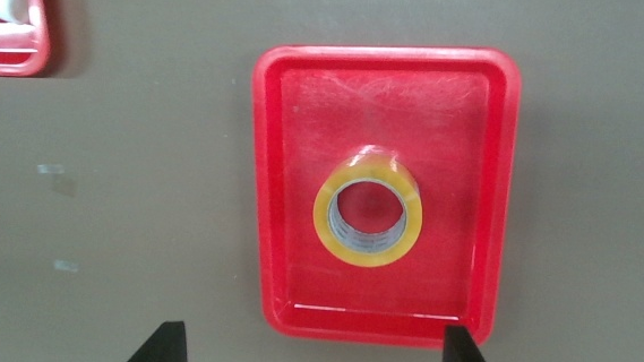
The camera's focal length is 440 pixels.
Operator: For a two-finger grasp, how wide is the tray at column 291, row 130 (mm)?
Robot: Approximately 266mm
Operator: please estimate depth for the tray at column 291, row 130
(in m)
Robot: Approximately 0.48m
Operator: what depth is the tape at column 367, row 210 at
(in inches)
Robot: Approximately 20in
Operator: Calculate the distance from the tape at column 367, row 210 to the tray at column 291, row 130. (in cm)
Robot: Approximately 12cm
